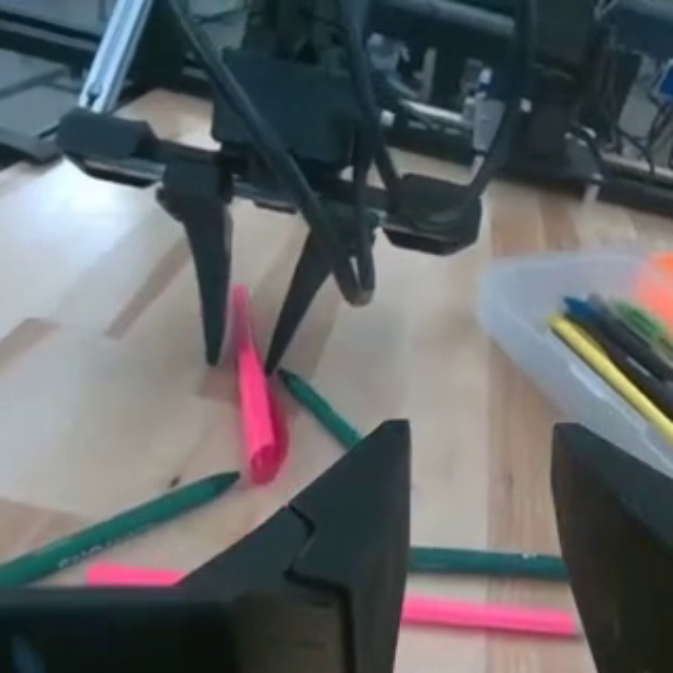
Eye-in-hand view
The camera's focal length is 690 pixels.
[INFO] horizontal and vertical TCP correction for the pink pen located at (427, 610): 1 cm left, 11 cm down
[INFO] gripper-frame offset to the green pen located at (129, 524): 11 cm left, 9 cm down, 10 cm forward
